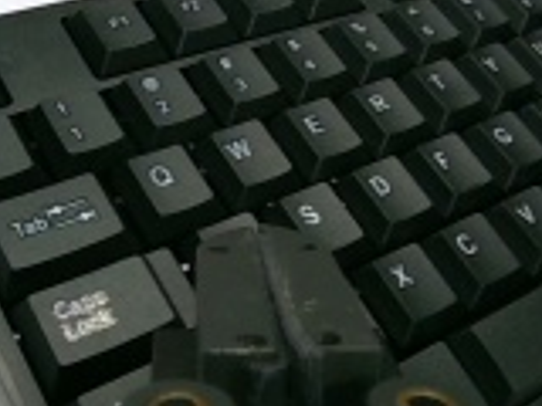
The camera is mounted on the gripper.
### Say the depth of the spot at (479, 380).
about 14.2 centimetres

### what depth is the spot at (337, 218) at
about 14.8 centimetres

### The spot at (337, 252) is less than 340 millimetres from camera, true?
yes

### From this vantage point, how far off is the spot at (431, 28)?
about 19.0 centimetres

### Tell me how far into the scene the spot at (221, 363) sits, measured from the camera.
about 7.7 centimetres

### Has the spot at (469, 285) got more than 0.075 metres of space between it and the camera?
yes

